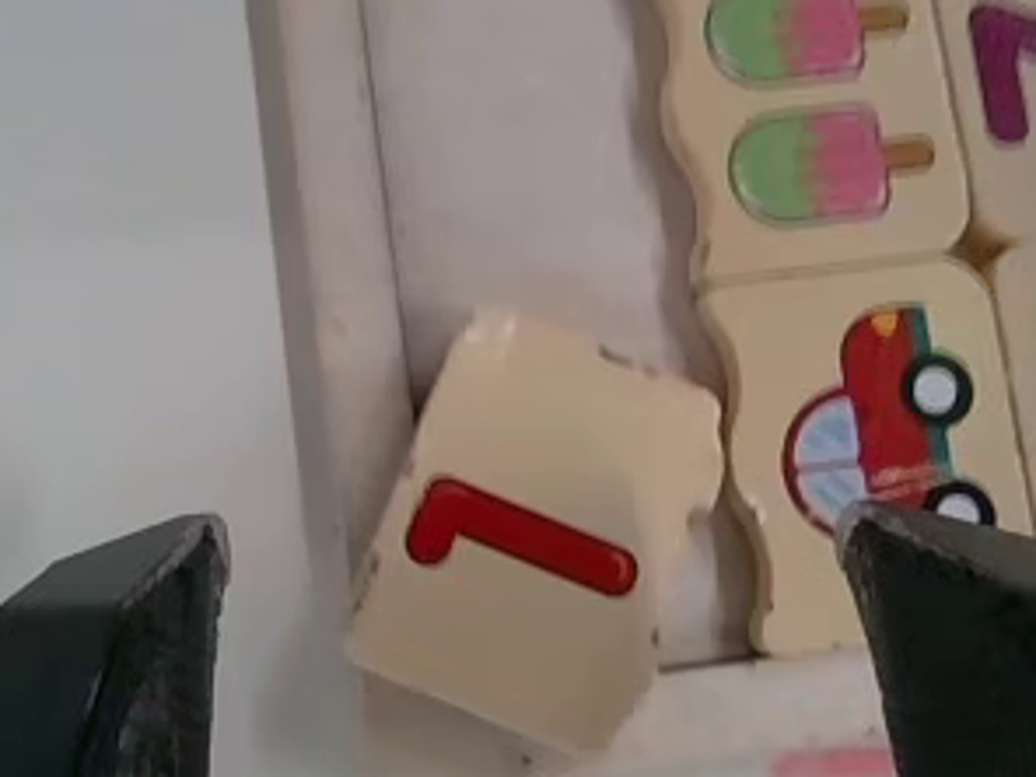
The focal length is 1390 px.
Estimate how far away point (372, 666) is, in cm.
12.4
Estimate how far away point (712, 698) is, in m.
0.132
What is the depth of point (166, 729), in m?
0.083
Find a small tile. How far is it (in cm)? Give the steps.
Position in the image: (866, 376)
Opposite edges: (732, 475), (1011, 430)
Size in pixels = √((1011 − 732)² + (475 − 430)²) = 283 px
Physical size ≈ 2.8 cm
Distance = focal length × physical size / size in pixels = 1390 × 2.8 / 283 = 13.8 cm
